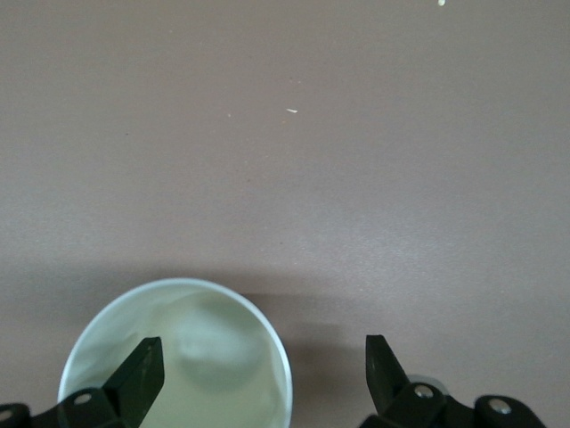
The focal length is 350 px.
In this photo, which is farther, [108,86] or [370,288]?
[108,86]

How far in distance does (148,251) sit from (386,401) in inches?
5.82

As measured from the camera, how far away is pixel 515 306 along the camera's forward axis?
0.634ft

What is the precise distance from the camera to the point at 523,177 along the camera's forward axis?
20.6 centimetres

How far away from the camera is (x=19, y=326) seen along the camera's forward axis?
19.3 centimetres

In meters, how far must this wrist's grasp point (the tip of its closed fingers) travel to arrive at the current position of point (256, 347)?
0.029

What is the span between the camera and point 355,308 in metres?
0.194

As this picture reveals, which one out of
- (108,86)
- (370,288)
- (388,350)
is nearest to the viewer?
(388,350)

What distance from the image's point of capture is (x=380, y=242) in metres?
0.200

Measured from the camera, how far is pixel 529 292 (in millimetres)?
195

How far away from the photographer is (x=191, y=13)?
226mm

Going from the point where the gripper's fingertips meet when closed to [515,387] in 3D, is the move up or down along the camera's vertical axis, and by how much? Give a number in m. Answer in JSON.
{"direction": "down", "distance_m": 0.034}

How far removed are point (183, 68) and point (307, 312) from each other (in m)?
0.170

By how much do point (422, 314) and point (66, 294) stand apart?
0.203 m

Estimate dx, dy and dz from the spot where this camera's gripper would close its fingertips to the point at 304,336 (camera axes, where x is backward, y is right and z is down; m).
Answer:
(-0.027, 0.020, 0.008)

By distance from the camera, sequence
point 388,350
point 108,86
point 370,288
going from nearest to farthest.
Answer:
point 388,350 → point 370,288 → point 108,86

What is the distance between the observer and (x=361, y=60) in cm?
22.0

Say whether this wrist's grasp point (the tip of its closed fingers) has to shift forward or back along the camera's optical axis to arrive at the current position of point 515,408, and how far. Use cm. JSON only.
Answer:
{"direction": "back", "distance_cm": 7.1}

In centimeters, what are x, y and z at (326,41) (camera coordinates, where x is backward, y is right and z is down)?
(-22.2, 2.5, -11.3)

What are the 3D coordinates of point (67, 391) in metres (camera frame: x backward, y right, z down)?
(-0.128, -0.082, 0.066)

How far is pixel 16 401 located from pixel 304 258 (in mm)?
175

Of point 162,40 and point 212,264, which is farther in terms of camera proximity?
point 162,40

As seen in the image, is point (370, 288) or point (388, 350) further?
point (370, 288)

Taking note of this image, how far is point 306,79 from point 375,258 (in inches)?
4.66

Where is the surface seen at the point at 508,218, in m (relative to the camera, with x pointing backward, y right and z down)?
(-0.202, 0.131, 0.002)

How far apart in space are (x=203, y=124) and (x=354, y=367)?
168 mm

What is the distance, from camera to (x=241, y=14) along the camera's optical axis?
0.741 feet
